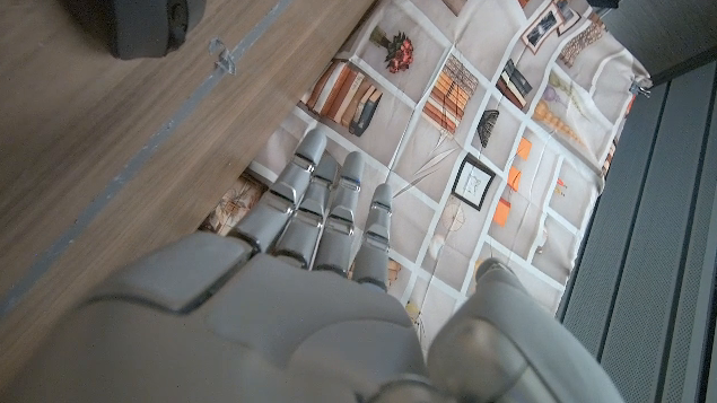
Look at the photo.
Query: Tell me the distance between the surface at (524, 139) and the surface at (86, 251).
Result: About 0.884 meters
Query: How much distance separates the camera from the surface at (189, 121)?
Result: About 0.275 meters
Query: Find the distance between the surface at (636, 202) and the camera.
Result: About 1.260 meters
Query: Tell me which of the surface at (86, 251) and the surface at (524, 139) sits nearer to the lens.
Result: The surface at (86, 251)
Query: farther from camera: the surface at (168, 165) or the surface at (657, 226)?
Result: The surface at (657, 226)
Query: Now find how far the surface at (189, 121) is from the surface at (105, 131).
Result: About 0.084 meters
Query: If I'm looking through this camera, how far away is the surface at (105, 131)?
Result: About 0.197 meters
